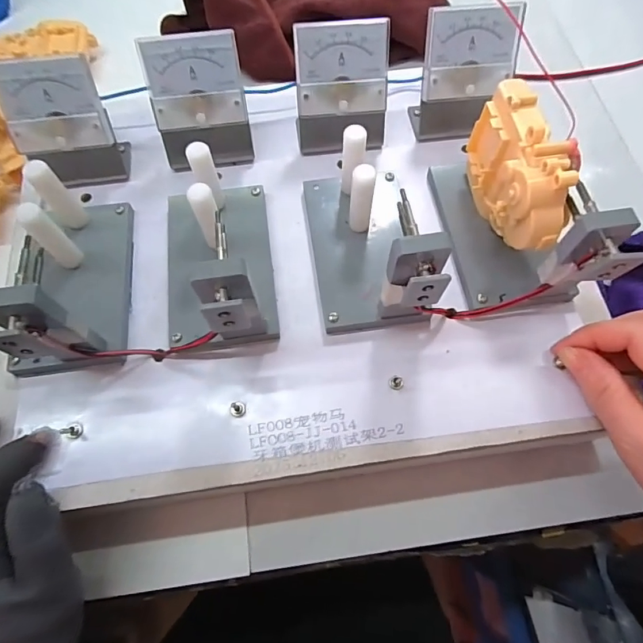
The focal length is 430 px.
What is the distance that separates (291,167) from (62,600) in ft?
1.041

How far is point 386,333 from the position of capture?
27.9 centimetres

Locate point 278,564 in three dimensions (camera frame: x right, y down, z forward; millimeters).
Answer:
(-30, 165, 288)

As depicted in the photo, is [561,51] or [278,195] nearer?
[278,195]

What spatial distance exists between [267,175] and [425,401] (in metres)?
0.206

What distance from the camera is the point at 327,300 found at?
0.276 metres

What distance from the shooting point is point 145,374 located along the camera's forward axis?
268 millimetres

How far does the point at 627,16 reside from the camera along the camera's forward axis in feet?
1.672

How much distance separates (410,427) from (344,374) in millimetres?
50

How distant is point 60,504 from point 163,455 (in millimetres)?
57

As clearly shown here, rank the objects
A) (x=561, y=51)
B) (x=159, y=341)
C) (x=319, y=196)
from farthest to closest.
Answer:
(x=561, y=51) > (x=319, y=196) > (x=159, y=341)

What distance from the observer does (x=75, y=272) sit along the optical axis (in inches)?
11.28

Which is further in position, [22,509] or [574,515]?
[574,515]

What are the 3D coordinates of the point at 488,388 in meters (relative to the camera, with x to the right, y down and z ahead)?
(0.103, 0.042, 0.266)

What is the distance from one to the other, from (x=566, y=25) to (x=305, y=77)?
40.5 cm

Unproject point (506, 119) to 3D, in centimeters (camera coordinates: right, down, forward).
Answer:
(10.8, -11.8, 25.5)

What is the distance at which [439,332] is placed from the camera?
0.279 m

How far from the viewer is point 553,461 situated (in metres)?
0.306

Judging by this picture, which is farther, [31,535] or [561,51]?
[561,51]

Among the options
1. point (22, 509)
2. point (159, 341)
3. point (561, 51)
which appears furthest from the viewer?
point (561, 51)

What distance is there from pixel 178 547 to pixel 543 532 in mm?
261

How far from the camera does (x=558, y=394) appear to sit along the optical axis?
10.46 inches

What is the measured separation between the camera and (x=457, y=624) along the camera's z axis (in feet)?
2.770
